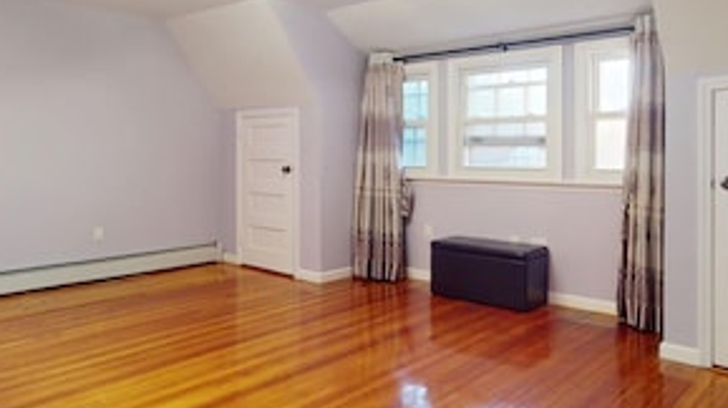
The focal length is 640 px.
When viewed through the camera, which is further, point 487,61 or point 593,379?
point 487,61

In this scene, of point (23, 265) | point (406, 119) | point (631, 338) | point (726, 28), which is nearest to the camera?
point (726, 28)

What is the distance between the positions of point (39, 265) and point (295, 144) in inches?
92.2

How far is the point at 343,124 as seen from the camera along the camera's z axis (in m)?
5.67

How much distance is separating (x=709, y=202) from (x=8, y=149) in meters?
4.70

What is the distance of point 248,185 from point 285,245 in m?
0.75

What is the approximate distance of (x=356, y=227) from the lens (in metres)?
5.75

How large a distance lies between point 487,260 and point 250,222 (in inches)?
95.2

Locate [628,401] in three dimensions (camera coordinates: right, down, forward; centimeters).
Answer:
(117, 88, 308)

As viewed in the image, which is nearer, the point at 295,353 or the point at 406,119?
the point at 295,353

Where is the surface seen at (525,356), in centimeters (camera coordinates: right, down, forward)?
(86, 82, 367)

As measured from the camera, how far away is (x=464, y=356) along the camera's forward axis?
3.63 metres

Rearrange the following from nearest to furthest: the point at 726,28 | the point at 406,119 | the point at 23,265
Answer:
the point at 726,28, the point at 23,265, the point at 406,119

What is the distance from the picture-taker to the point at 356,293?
16.9ft

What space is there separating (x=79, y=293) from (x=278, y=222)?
182cm

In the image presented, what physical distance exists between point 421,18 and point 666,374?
2891 millimetres

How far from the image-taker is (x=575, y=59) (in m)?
4.70

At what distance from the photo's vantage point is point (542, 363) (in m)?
3.55

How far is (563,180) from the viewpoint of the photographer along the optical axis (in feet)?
15.8

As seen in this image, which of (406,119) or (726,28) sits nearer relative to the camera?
(726,28)

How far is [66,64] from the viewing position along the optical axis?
4927 mm

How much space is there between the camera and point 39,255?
4900mm

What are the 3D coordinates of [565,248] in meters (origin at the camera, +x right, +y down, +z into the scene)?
(1.44, 0.30, 4.83)
